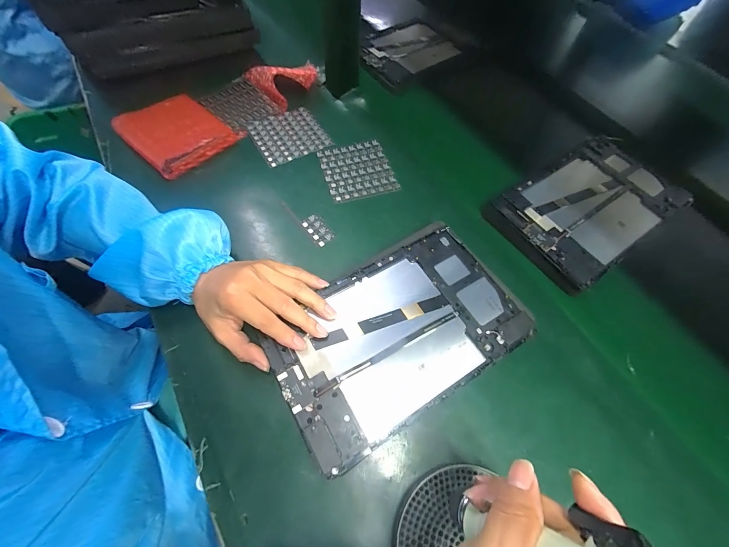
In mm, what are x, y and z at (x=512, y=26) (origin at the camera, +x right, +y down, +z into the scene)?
(432, -722, 905)

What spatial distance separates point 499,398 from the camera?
299 millimetres

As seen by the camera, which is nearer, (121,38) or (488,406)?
(488,406)

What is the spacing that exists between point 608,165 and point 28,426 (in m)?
0.658

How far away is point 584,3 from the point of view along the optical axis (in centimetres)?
75.5

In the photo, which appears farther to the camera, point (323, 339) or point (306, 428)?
point (323, 339)

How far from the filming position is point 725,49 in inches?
24.61

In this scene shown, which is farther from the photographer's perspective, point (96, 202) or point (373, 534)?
point (96, 202)

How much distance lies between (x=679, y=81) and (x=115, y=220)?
1019mm

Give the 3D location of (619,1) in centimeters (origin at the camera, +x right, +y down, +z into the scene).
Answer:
(58.4, -62.3, 71.0)

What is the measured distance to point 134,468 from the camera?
0.943 ft

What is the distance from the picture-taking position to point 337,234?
38.9 centimetres

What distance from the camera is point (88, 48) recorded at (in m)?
0.403

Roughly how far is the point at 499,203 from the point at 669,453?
298 millimetres

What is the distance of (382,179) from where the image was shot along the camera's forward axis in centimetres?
42.9

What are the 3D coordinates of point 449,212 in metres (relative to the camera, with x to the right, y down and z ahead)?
(0.111, -0.081, 0.408)

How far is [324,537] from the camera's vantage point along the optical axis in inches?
9.68

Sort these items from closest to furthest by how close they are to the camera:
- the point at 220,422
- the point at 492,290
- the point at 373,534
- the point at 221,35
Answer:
the point at 373,534, the point at 220,422, the point at 492,290, the point at 221,35

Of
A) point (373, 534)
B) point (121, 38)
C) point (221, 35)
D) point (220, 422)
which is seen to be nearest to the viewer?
point (373, 534)

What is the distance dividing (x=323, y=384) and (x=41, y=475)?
20.1 centimetres

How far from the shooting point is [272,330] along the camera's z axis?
0.275 meters

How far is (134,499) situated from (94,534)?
0.131ft

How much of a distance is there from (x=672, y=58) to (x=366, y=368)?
936 millimetres
